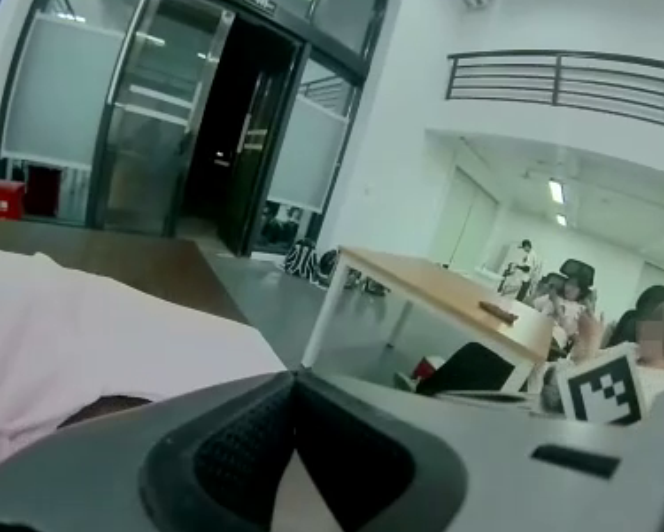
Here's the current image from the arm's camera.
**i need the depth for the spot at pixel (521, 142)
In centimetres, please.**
280 centimetres

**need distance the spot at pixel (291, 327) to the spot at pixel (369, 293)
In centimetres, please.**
151 centimetres

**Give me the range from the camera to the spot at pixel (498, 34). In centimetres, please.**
279 centimetres

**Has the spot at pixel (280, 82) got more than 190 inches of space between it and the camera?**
no

